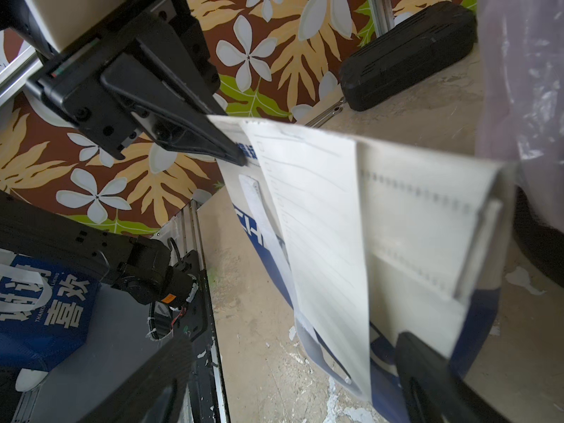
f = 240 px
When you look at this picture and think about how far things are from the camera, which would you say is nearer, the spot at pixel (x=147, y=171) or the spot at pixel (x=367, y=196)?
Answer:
the spot at pixel (x=367, y=196)
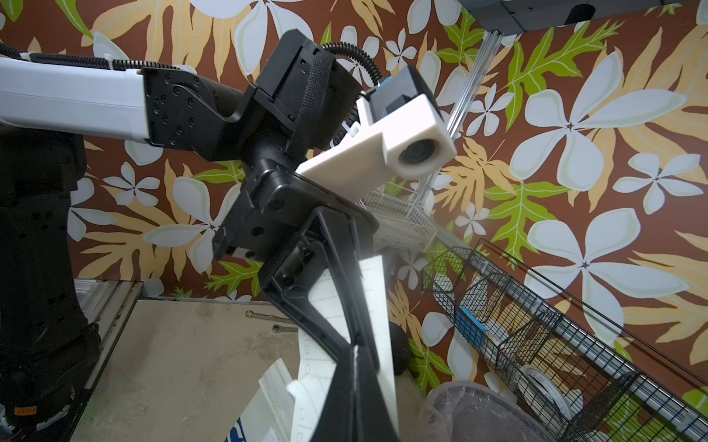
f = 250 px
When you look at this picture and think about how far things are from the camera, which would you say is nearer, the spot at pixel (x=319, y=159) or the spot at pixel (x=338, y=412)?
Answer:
the spot at pixel (x=338, y=412)
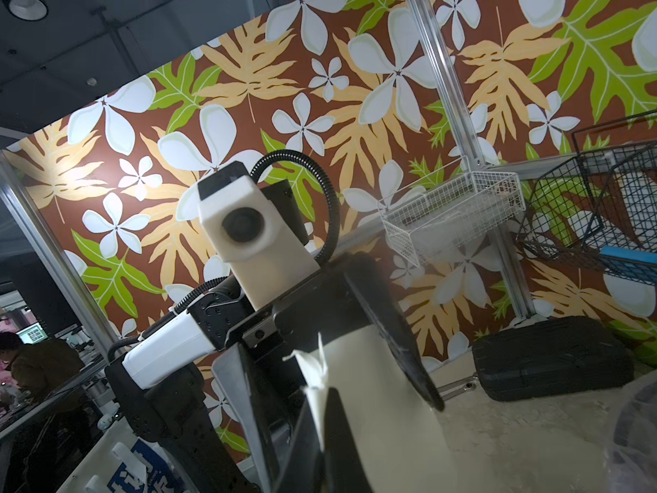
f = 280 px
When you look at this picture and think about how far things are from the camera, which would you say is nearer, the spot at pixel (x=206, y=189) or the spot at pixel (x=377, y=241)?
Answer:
the spot at pixel (x=206, y=189)
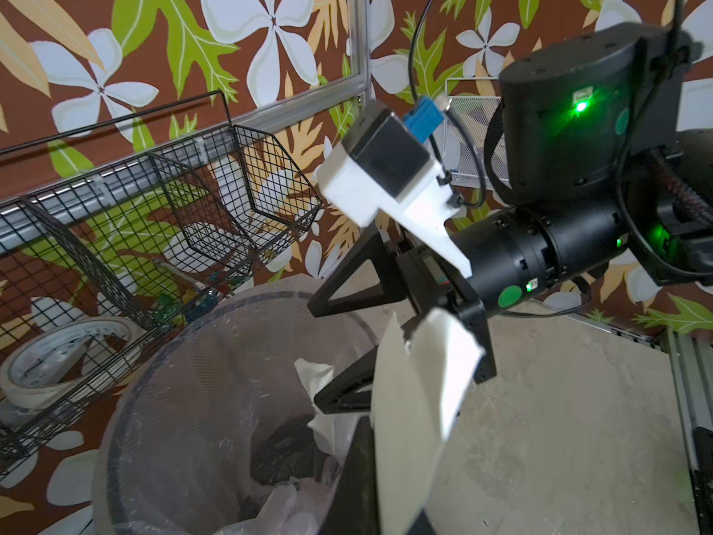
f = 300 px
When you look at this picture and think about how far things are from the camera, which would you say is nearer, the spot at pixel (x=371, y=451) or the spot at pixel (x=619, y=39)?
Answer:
the spot at pixel (x=371, y=451)
